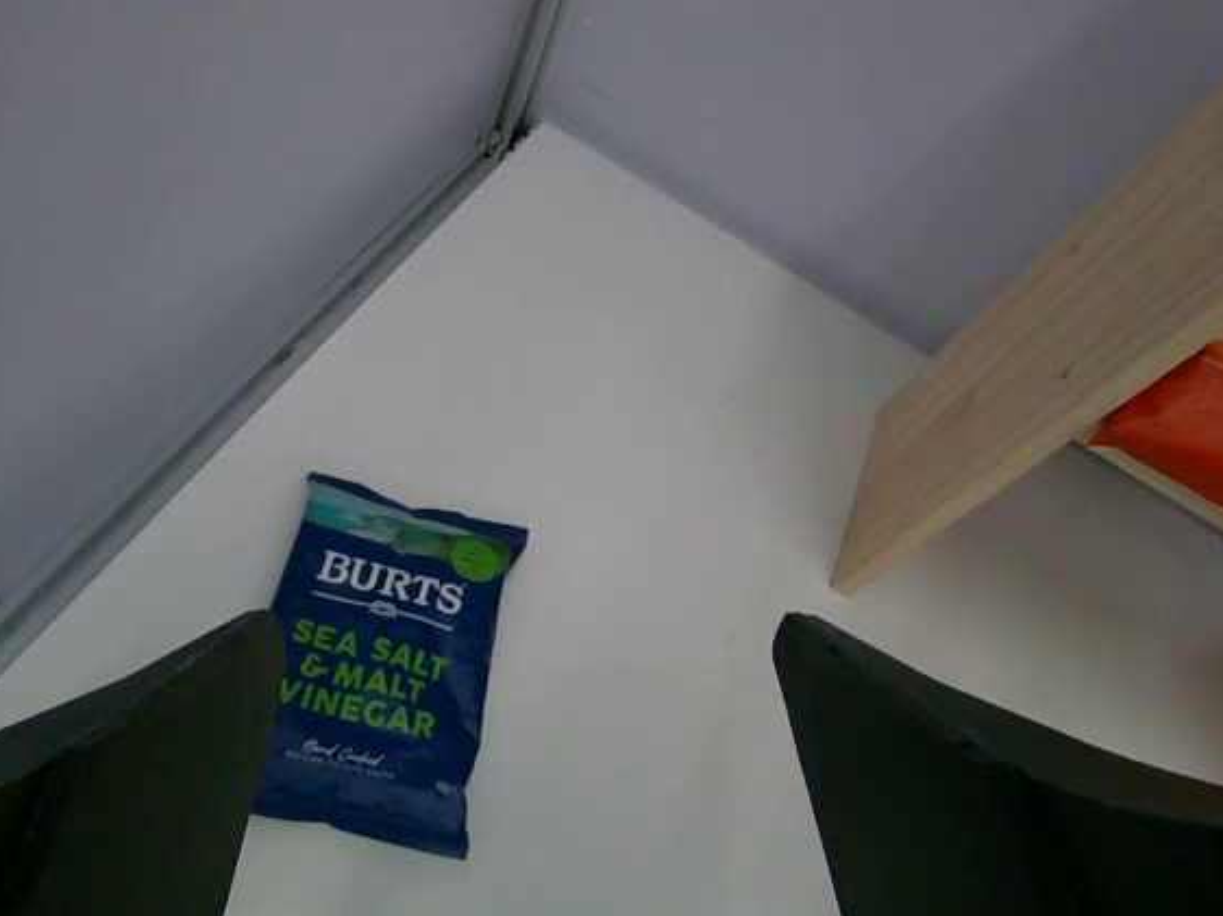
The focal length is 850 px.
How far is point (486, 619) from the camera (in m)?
0.475
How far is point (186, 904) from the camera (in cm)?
10.7
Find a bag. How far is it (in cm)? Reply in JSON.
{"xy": [386, 603], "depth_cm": 45.9}
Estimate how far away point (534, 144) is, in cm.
74.8
